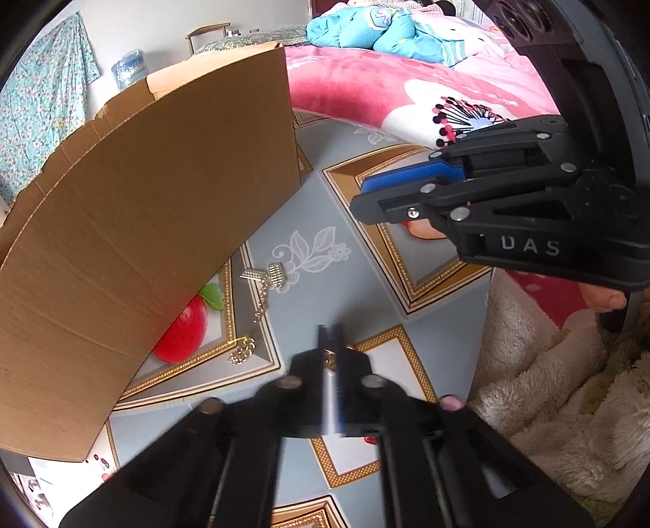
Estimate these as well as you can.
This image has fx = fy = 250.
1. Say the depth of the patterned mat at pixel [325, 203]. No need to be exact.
7 in.
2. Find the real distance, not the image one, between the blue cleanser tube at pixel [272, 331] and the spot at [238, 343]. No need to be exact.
I can't see the blue cleanser tube here.
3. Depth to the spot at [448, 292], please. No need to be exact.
5 in.
